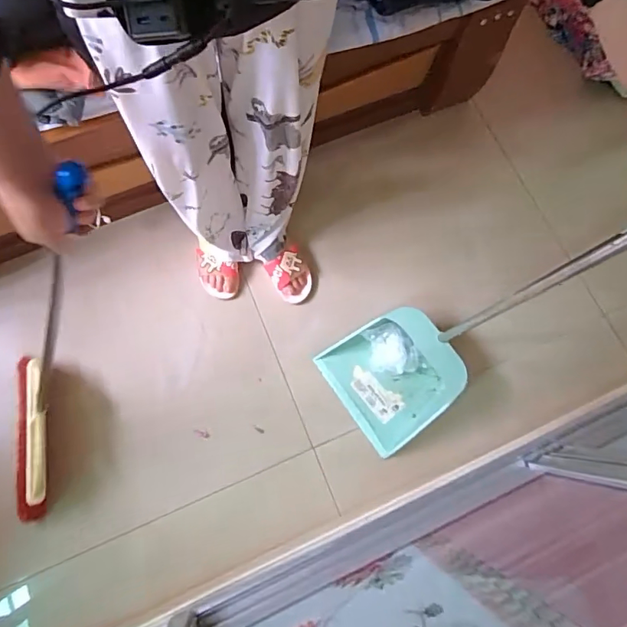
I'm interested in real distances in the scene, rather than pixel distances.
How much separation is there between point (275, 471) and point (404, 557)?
1.127 ft

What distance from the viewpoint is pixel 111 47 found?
53.2cm

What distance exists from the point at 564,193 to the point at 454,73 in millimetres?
884

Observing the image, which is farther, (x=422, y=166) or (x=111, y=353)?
(x=422, y=166)

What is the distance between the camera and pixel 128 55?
0.54m

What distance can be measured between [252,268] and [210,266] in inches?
4.23

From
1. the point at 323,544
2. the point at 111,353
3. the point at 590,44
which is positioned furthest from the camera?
the point at 590,44

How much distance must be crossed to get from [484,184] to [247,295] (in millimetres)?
741

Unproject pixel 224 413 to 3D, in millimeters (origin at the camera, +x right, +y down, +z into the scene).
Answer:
(-203, 217, 1128)

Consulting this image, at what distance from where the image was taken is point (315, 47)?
1.988 feet

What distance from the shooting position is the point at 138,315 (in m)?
1.14

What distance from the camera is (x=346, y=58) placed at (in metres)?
1.17

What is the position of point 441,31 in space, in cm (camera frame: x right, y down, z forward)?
(29.9, -66.2, 107.9)

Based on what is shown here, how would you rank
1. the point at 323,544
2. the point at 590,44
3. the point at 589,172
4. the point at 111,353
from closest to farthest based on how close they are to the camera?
the point at 323,544 < the point at 111,353 < the point at 590,44 < the point at 589,172

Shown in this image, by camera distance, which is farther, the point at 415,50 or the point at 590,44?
the point at 590,44

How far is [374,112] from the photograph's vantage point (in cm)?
130.3

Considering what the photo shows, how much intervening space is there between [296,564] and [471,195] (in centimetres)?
100.3

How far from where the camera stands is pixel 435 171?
140.1 cm

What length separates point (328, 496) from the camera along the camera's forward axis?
1104 millimetres

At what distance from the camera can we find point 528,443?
1.09 metres

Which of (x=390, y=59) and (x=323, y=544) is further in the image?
(x=390, y=59)

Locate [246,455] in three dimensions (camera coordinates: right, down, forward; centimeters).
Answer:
(-15.0, 30.0, 110.5)

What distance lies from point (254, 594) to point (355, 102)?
1.18 meters
